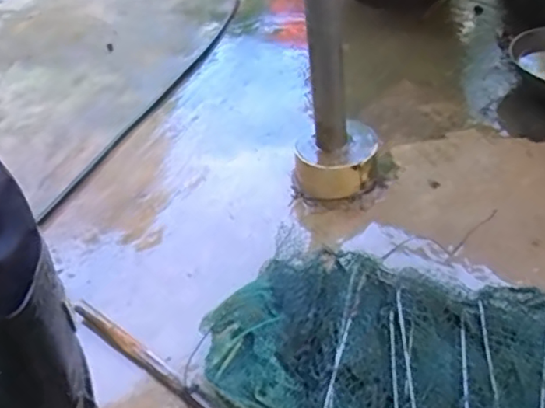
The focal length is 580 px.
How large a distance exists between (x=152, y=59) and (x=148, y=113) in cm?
26.1

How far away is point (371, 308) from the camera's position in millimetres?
802

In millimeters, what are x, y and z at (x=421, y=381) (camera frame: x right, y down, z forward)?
(183, 215, 708)

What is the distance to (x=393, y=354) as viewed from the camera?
730mm

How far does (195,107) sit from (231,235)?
415 mm

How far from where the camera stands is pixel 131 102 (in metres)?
1.329

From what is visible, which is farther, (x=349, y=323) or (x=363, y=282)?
(x=363, y=282)

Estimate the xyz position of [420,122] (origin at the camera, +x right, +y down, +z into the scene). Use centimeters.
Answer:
(33.3, -18.4, 126.2)

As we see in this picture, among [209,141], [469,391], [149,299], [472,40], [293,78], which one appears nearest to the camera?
[469,391]

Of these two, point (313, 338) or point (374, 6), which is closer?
point (313, 338)

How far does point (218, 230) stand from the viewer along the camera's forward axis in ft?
3.421

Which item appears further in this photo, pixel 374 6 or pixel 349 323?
pixel 374 6

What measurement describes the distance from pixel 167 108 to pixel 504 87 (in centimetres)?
78.6

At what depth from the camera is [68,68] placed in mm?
1489

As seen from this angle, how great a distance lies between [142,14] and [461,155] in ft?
3.439

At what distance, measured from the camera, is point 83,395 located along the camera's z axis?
0.629m

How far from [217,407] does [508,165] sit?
0.718 m

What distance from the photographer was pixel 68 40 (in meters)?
1.634

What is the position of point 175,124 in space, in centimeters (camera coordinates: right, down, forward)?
(-21.1, -17.8, 130.1)

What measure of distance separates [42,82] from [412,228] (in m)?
0.929

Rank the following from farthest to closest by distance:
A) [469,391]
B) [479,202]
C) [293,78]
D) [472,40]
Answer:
[472,40], [293,78], [479,202], [469,391]

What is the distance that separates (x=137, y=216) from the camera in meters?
1.089

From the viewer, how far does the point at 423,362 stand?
72.3 cm
